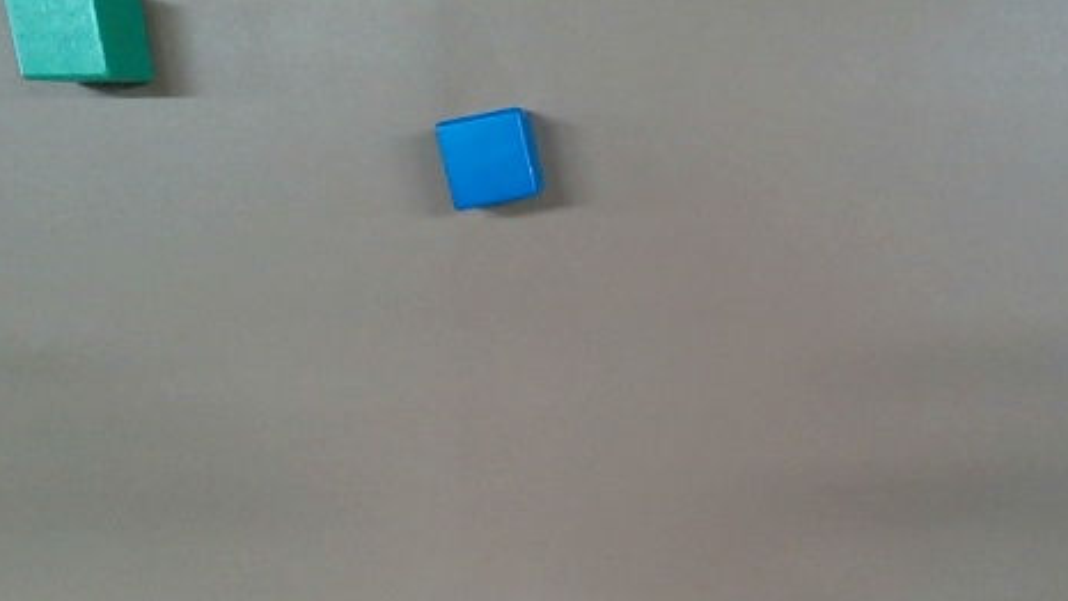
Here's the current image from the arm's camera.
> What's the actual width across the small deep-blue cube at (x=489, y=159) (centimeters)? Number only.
5.6
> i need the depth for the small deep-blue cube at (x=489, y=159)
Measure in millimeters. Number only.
504
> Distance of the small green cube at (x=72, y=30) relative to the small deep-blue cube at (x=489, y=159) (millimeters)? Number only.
231
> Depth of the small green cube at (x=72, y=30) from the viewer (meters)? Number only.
0.475
